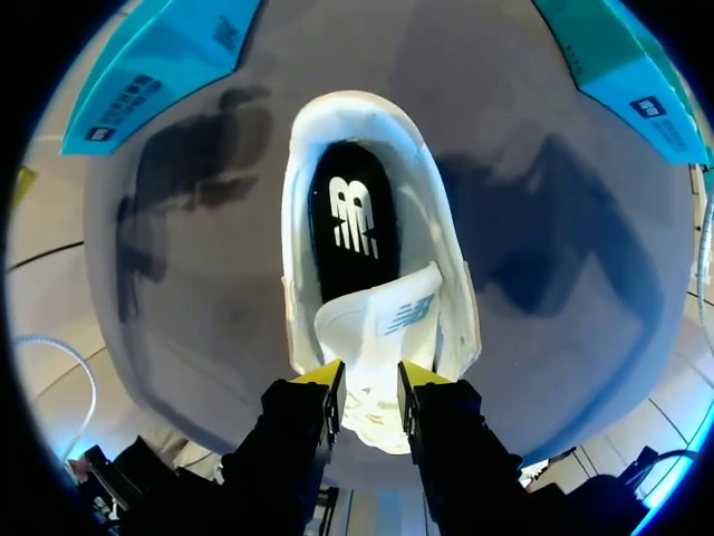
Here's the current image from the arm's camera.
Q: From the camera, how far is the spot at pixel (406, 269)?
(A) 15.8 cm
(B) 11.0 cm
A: (A)
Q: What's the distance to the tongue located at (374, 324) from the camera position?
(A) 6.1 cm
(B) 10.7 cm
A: (B)
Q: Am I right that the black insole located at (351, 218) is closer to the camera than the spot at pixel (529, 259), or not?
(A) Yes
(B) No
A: (A)
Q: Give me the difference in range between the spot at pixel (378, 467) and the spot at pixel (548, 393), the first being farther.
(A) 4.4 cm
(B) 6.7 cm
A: (A)
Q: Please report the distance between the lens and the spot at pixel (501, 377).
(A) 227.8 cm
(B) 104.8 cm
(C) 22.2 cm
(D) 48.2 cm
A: (C)
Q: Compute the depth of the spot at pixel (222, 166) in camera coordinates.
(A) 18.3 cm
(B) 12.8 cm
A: (A)
